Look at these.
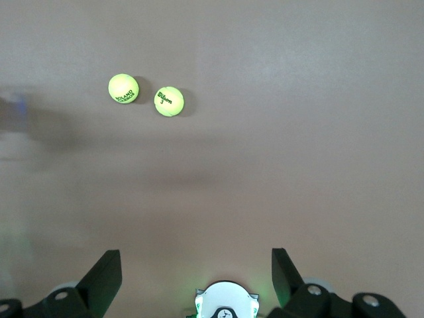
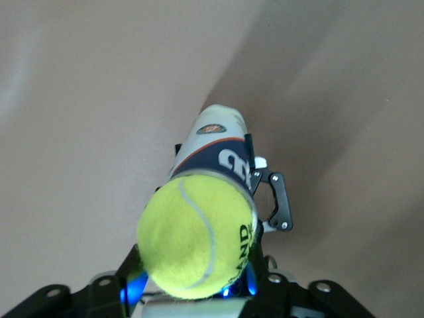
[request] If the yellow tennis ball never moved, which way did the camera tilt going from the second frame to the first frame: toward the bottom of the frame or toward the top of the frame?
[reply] toward the bottom of the frame
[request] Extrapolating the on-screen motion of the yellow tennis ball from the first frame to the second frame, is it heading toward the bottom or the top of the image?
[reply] the bottom
